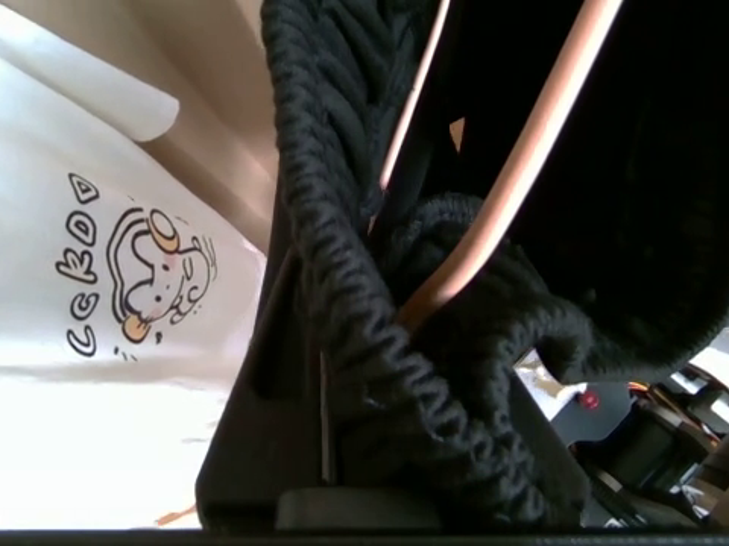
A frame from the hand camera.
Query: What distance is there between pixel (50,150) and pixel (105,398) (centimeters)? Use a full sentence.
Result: The real-world distance between pixel (50,150) and pixel (105,398) is approximately 22.1 cm.
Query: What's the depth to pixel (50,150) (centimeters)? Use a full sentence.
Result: The z-distance from the camera to pixel (50,150) is 41.1 cm.
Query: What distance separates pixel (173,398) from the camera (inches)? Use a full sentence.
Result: From the lens, pixel (173,398) is about 19.2 in away.
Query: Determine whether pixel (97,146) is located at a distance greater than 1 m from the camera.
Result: Nope.
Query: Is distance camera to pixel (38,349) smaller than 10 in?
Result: Nope.
